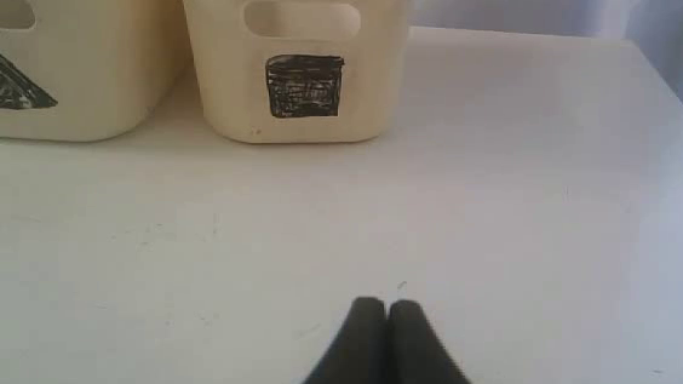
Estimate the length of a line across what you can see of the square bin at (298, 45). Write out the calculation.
True size: about 16.0 cm
Opposite edges: (189, 28), (408, 28)
Size in the image = 408 - 189 = 219 px
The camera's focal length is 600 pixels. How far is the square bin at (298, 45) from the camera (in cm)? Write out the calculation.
Distance from the camera = focal length * true size / size in the image = 600 * 16.0 / 219 = 43.8 cm
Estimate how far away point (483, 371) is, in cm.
7.8
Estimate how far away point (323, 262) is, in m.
0.372
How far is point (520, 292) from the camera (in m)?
0.365
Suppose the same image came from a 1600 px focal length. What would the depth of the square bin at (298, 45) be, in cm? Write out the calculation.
Distance from the camera = focal length * true size / size in the image = 1600 * 16.0 / 219 = 116.9 cm
